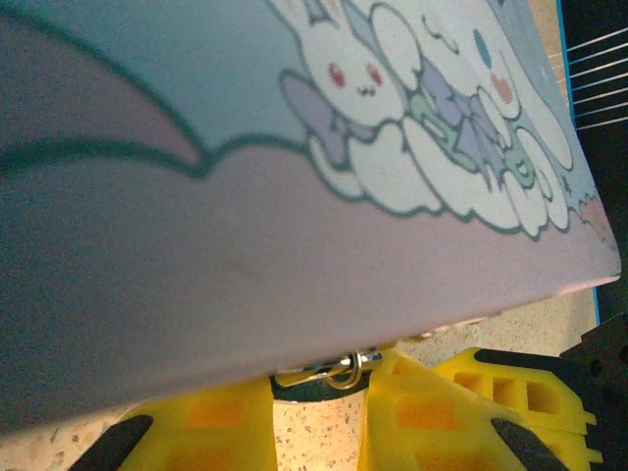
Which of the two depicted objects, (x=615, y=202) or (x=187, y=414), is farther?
(x=615, y=202)

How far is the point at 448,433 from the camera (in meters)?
0.058

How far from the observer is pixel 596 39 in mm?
509

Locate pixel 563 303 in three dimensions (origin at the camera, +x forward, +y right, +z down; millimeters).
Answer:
(406, 268, 74)

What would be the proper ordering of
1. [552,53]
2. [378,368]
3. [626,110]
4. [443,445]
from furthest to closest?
[626,110], [552,53], [378,368], [443,445]

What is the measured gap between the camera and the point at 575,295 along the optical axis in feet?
1.450

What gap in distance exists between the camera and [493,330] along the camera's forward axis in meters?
0.280

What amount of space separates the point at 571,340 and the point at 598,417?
0.351 meters

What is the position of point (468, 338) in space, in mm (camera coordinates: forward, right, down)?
(253, 103, 68)

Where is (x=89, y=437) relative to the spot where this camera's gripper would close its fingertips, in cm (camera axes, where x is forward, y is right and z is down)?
(0.8, -6.1, 2.0)

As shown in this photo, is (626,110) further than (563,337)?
Yes

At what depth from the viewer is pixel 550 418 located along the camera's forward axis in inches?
4.94

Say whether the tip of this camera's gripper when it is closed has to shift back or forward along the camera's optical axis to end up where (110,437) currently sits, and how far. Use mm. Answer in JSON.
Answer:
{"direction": "back", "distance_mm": 36}

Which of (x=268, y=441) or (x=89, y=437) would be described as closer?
(x=268, y=441)

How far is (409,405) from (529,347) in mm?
315

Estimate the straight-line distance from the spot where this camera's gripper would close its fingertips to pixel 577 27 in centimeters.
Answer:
64.6

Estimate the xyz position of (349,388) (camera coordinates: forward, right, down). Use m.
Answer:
(0.073, 0.007, 0.029)

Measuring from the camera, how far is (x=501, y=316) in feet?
0.962

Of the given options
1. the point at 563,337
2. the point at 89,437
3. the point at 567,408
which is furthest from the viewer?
the point at 563,337

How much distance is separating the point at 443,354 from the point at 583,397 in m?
0.101

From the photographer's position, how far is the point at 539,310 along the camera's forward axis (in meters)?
0.351

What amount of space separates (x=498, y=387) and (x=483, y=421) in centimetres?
9.1

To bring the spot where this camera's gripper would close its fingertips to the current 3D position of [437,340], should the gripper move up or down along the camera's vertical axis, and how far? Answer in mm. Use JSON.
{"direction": "down", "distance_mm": 29}

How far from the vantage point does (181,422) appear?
0.200ft

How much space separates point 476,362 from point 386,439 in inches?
3.93

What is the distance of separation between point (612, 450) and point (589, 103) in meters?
0.559

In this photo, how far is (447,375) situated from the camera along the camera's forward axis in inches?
5.57
